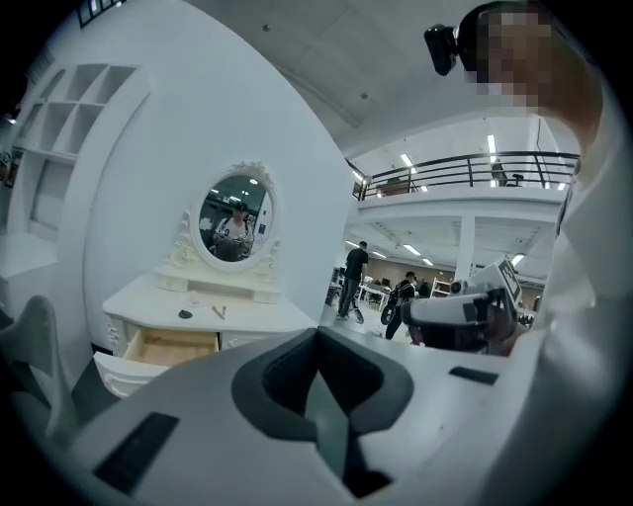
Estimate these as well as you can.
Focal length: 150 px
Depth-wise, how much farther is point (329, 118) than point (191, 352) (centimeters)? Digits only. 340.8
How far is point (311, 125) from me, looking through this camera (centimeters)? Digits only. 108.3
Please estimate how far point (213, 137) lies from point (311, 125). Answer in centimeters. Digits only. 83.2
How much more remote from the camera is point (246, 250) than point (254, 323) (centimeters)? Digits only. 33.2
